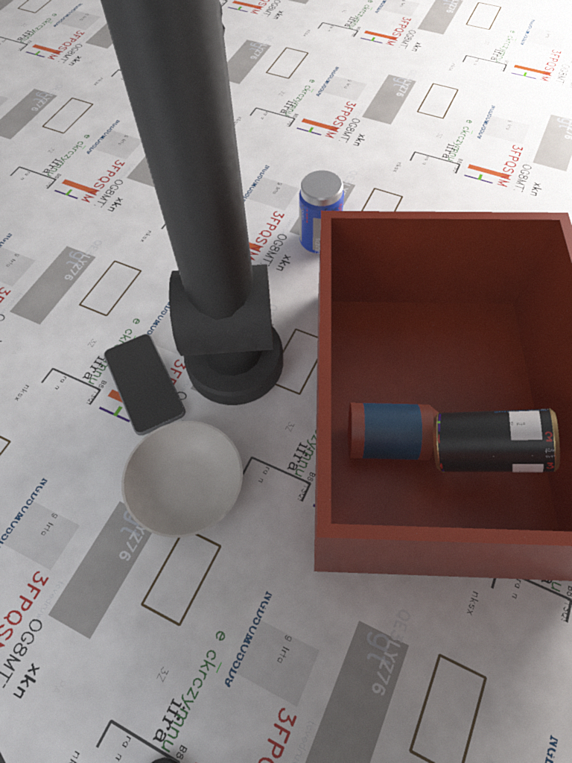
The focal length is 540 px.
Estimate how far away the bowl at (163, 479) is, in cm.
64.7
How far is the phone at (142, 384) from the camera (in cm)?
74.1
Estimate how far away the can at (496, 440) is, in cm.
55.8
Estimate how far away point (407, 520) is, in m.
0.65
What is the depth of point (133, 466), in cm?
67.0
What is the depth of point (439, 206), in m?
0.91
